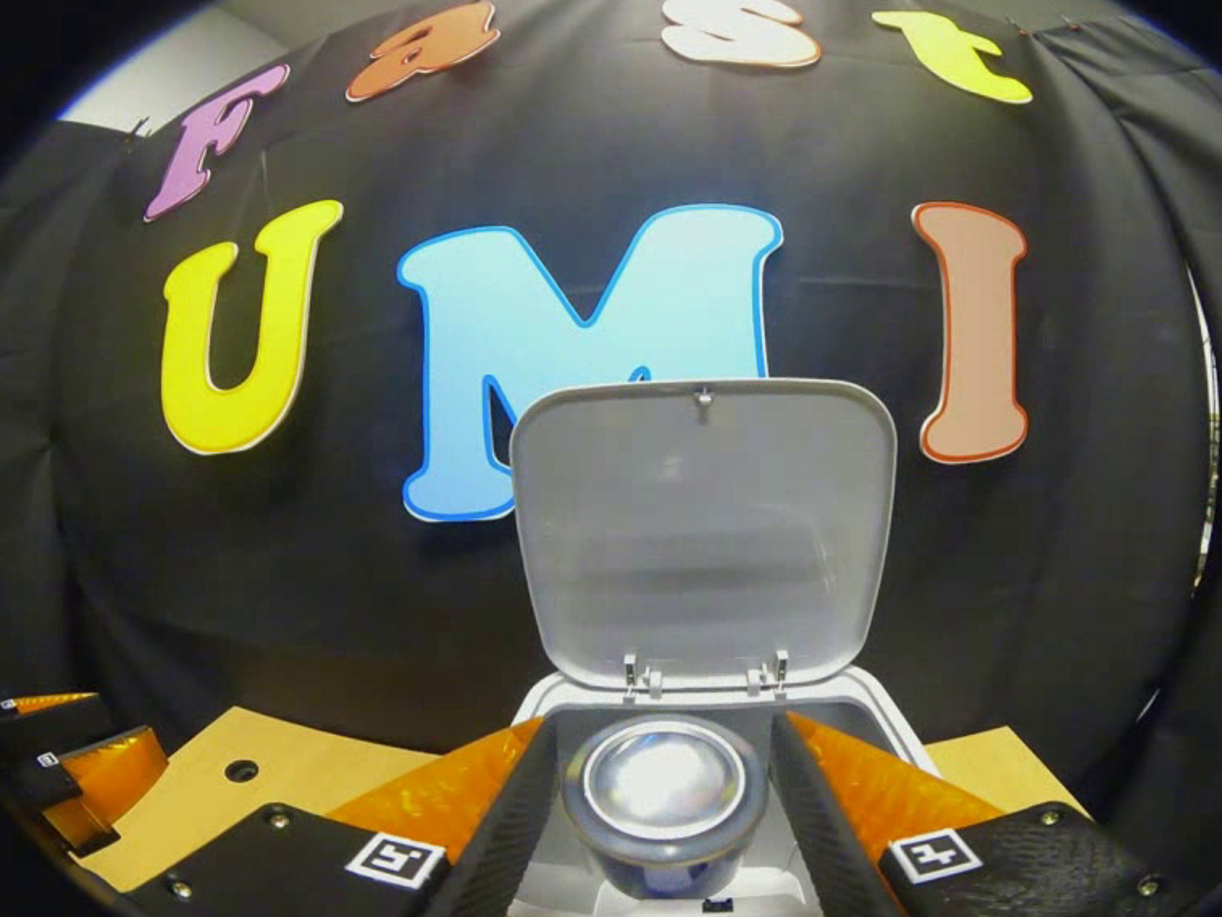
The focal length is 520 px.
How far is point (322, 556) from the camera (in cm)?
44.4
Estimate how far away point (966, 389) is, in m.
0.410
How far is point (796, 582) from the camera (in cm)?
26.0
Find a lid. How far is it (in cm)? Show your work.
Pixel: (703, 488)
Edge pixels: (519, 539), (887, 529)
Span in pixels = √((887 − 519)² + (539 − 529)²) = 368 px
Actual span ≈ 18.9 cm
Depth = focal length × actual span / span in pixels = 520 × 18.9 / 368 = 26.7 cm
